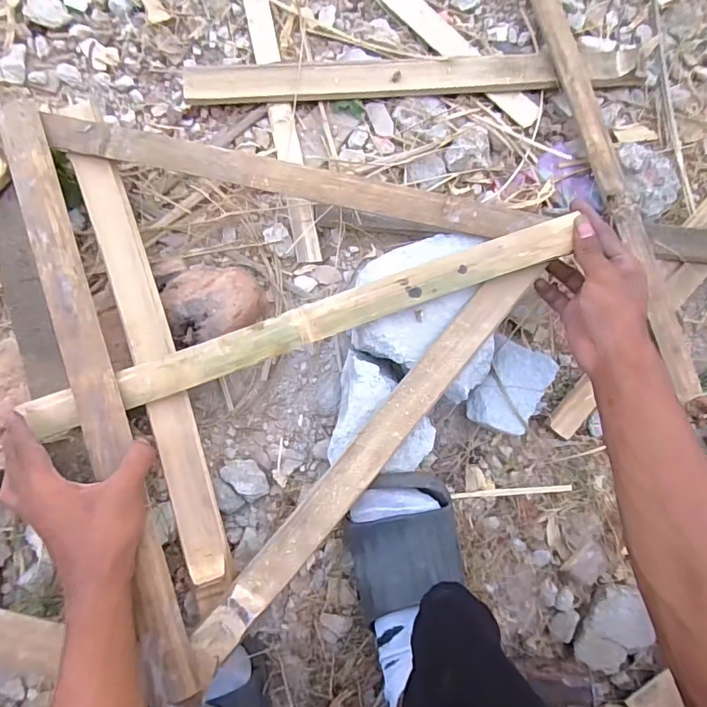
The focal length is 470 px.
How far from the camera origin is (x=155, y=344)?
1.389ft

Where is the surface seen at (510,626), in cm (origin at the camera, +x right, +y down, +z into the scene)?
(16.3, 28.3, 49.1)

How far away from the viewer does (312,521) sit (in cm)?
39.6

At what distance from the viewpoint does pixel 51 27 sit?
1.629ft

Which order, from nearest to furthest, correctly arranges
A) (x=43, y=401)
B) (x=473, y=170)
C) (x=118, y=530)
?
(x=118, y=530), (x=43, y=401), (x=473, y=170)

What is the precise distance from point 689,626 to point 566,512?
0.216 meters

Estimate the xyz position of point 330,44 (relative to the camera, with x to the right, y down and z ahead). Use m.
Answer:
(-0.026, -0.344, 0.526)

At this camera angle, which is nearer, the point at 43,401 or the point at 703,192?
the point at 43,401

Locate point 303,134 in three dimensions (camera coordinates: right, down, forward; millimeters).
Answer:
(-55, -241, 520)

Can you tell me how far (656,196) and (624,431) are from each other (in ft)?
1.011

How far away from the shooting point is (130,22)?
50.4 cm

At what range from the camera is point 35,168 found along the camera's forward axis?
1.352 feet

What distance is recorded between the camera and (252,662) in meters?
0.452

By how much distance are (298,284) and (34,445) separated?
0.281 m

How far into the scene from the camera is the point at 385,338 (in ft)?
1.418

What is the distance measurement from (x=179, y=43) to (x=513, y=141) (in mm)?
379

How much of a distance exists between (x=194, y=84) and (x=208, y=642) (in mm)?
520

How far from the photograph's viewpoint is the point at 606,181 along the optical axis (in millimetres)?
499

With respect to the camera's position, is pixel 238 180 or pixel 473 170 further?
pixel 473 170

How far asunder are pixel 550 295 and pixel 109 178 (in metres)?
0.428

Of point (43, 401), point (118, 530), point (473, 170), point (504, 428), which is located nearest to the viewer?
point (118, 530)

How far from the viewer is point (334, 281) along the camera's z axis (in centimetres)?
52.0

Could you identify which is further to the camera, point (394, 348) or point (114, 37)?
point (114, 37)
